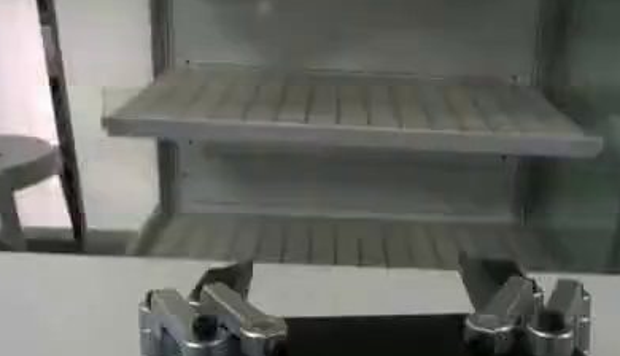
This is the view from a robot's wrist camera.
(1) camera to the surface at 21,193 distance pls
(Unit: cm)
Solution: It's 166.1 centimeters away.
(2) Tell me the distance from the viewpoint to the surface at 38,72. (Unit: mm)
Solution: Its depth is about 1581 millimeters.
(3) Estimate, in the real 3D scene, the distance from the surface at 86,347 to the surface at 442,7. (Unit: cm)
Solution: About 107.2 centimeters, straight-line.
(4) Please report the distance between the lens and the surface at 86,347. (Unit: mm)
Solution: 345 millimeters, roughly.
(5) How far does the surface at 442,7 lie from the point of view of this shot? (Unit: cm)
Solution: 118.2 centimeters or so.
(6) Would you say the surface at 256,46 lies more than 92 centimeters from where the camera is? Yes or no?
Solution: Yes.
